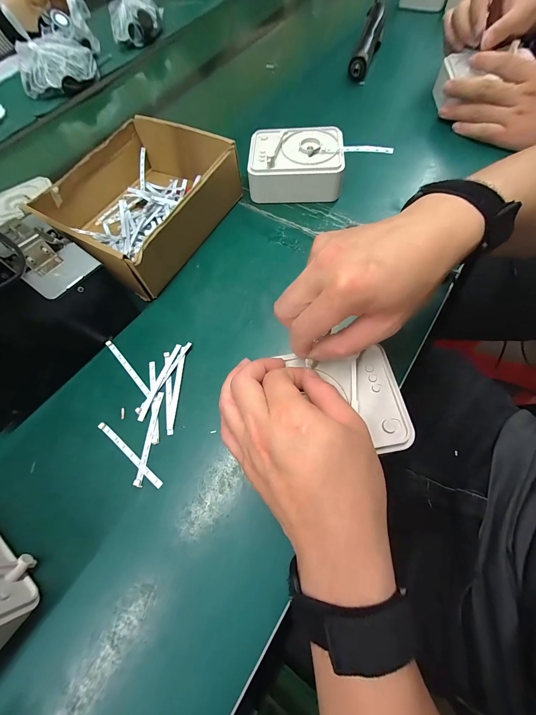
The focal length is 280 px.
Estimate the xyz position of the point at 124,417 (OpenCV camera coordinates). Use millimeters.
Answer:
(-145, 61, 279)

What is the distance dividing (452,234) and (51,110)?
0.84m

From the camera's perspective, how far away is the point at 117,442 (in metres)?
0.27

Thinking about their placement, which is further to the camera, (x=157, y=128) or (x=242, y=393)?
(x=157, y=128)

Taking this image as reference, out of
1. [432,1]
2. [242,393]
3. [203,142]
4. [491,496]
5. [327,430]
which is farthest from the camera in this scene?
[432,1]

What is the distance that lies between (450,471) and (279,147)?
1.554 ft

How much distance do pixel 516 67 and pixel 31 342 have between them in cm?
67.7

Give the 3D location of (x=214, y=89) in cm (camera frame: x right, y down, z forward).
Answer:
(-12.5, -62.8, 64.9)

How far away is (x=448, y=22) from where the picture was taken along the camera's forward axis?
42.0 cm

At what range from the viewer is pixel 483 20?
392mm

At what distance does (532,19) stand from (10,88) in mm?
1047

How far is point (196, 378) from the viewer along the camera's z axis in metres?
0.29

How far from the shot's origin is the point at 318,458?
0.512 feet

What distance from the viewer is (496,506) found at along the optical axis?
299mm

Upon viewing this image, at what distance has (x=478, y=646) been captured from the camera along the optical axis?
269mm

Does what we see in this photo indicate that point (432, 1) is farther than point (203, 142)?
Yes

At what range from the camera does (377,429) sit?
0.22 metres

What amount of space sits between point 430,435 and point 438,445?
0.61 inches

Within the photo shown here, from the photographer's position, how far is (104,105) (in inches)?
25.61

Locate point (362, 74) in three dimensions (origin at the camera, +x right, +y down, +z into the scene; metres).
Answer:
(0.173, -0.515, 0.504)

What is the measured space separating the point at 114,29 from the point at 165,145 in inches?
24.57

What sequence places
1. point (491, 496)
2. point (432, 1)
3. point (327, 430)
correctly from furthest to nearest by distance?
1. point (432, 1)
2. point (491, 496)
3. point (327, 430)

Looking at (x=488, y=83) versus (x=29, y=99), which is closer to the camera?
(x=488, y=83)
